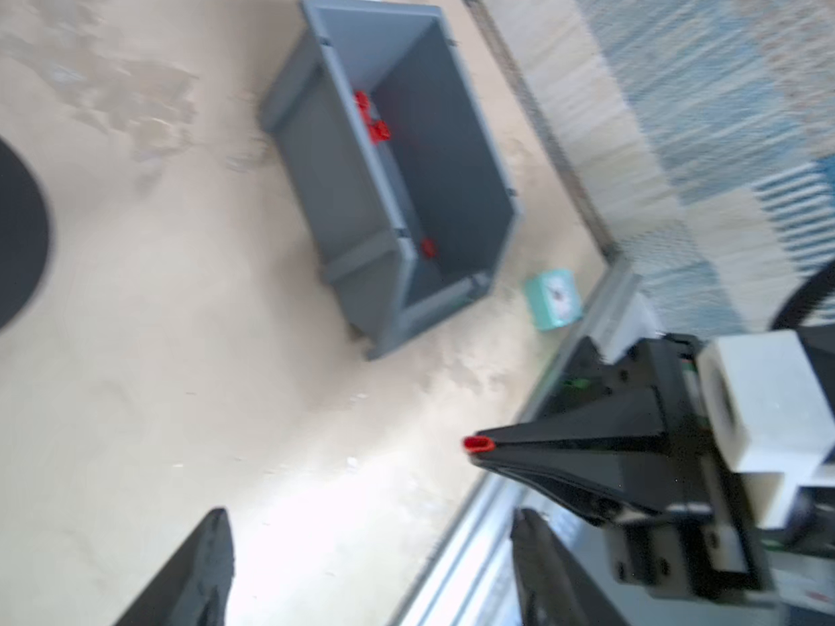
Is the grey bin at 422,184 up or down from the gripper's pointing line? Move the gripper down.
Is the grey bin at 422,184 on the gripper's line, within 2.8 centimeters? No.
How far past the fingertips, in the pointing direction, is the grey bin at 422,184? Estimated 39.5 centimeters.
